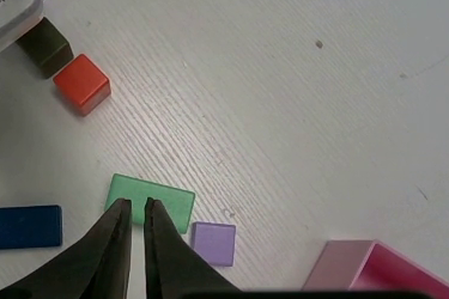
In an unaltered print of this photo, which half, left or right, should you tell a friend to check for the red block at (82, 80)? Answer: left
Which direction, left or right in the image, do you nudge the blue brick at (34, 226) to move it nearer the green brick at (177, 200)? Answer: right
